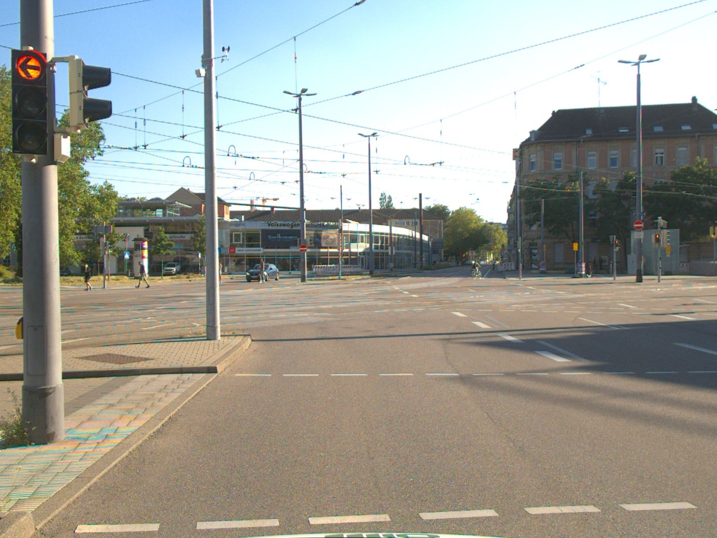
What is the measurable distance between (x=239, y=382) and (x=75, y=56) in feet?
15.1

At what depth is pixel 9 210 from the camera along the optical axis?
6169 cm

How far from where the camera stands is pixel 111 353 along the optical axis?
11526mm

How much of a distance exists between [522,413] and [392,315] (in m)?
13.1

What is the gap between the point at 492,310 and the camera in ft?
75.7

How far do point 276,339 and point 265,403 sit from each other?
6.74 m

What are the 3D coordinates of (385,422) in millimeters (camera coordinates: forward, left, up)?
(7199, -267, -1448)

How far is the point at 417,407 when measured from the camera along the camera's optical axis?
800cm

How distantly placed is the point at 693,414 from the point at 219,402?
16.9 feet

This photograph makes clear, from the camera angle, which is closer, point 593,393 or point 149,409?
point 149,409

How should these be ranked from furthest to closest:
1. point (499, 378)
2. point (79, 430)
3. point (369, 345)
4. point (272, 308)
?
point (272, 308) > point (369, 345) > point (499, 378) > point (79, 430)

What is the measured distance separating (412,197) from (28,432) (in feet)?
144

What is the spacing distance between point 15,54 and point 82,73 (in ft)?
1.76

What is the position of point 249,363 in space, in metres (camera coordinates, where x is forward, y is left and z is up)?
(11.30, 1.70, -1.41)

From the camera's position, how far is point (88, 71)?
610cm

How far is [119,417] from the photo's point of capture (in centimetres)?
711

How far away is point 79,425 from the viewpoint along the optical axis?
685cm

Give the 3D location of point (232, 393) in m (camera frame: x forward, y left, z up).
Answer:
(8.64, 1.50, -1.42)

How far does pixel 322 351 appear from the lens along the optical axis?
13.1 m

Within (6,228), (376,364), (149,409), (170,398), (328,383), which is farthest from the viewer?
(6,228)

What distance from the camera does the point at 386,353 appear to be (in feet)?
42.6

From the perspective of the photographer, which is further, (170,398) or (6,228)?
(6,228)

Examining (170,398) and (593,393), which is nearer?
(170,398)
